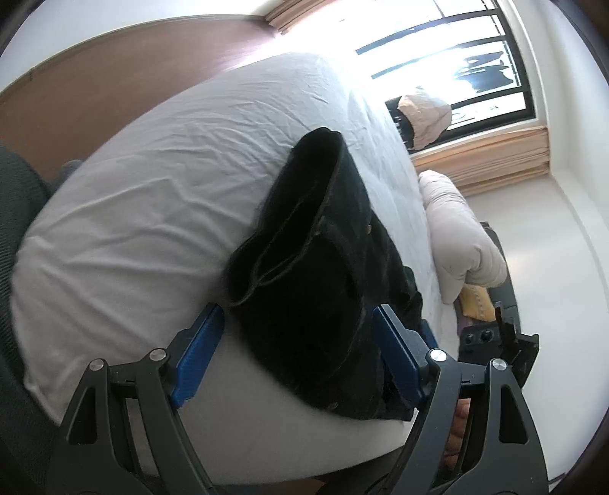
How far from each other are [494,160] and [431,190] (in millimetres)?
1606

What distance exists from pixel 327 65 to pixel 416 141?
84.47 inches

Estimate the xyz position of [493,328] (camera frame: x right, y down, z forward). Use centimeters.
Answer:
(29.3, 12.4, 25.1)

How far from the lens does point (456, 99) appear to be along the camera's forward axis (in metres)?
1.88

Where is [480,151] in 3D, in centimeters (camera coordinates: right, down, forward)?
(214.3, -112.8, 201.9)

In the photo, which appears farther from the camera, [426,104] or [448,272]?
[426,104]

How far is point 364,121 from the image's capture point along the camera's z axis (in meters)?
0.54

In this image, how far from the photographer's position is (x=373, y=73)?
1996 mm

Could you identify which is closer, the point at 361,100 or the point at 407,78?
the point at 361,100

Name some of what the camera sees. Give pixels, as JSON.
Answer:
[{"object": "white bed", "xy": [152, 198]}]

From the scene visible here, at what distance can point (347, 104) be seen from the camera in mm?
441

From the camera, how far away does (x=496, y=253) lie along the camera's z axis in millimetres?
1031

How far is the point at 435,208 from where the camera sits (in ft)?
4.64

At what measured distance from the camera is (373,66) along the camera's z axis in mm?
1927

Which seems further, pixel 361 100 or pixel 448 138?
pixel 448 138

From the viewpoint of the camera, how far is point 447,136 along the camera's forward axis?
225.2 centimetres

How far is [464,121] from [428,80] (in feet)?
2.26

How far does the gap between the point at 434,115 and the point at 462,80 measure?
2.745 feet
